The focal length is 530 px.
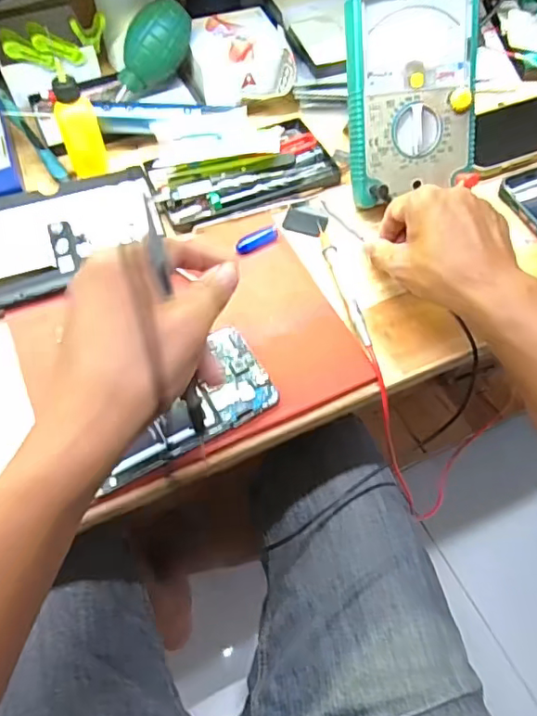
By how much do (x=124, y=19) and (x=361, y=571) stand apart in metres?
0.61

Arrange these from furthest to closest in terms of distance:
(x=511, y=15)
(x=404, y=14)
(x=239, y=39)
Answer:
(x=511, y=15), (x=239, y=39), (x=404, y=14)

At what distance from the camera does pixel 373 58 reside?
0.45m

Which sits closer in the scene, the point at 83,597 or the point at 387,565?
the point at 83,597

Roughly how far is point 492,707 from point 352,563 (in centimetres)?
70.1

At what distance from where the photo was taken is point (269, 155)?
51.2 centimetres

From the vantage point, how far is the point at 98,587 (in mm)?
438

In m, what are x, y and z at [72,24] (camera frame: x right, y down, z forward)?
(-0.202, -0.344, 0.553)

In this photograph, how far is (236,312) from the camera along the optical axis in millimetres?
437

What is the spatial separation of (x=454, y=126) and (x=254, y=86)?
23.5cm

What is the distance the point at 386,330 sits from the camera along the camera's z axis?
442 millimetres

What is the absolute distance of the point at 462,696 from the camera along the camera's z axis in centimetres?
43.6

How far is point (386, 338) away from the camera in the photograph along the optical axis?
438 mm

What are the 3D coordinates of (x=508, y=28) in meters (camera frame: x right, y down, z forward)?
(0.293, -0.402, 0.663)

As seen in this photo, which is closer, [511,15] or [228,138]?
[228,138]

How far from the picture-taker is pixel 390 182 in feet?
1.57

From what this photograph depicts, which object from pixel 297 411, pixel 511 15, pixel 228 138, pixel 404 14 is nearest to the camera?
pixel 297 411

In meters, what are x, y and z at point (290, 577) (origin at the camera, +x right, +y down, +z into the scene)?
(0.021, 0.207, 0.499)

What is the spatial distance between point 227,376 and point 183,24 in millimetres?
407

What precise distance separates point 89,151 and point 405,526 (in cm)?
47.1

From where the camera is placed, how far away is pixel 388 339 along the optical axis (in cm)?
43.7

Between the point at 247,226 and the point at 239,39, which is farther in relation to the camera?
the point at 239,39

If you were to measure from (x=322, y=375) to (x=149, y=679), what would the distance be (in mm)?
292
